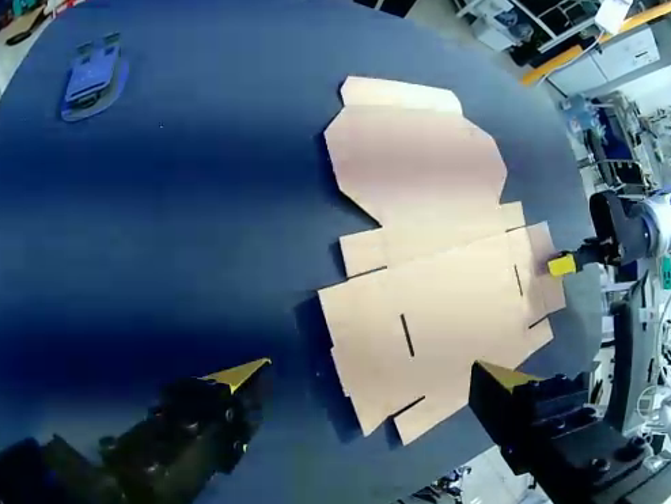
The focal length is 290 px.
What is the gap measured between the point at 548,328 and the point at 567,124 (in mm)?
3586

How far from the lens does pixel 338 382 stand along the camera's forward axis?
0.229 metres

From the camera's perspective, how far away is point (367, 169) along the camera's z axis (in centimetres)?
27.2

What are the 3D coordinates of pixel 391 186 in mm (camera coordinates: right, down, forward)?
(56, -66, 280)

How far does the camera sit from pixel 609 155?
239.3 cm

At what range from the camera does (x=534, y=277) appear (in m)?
0.353

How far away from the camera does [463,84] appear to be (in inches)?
14.78

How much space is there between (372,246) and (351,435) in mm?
177

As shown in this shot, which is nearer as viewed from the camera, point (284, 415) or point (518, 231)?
point (284, 415)

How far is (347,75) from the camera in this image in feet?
0.949

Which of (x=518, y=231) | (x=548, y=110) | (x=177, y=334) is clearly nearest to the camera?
(x=177, y=334)

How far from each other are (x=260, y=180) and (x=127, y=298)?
0.487 feet

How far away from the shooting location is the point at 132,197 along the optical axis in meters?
0.192

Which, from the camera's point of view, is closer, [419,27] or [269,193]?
[269,193]

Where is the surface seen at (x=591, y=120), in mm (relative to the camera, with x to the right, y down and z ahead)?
(2908, -1624, 2075)

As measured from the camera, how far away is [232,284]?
0.701ft

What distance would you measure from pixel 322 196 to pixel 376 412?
0.670 feet

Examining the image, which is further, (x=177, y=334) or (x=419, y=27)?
(x=419, y=27)

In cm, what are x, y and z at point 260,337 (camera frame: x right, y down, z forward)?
(-6.0, 6.6, 21.4)

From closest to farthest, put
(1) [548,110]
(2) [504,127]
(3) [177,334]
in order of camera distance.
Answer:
1. (3) [177,334]
2. (2) [504,127]
3. (1) [548,110]

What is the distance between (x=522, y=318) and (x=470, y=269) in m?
0.127

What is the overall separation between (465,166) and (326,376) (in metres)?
0.296

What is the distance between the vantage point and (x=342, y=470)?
21.3cm
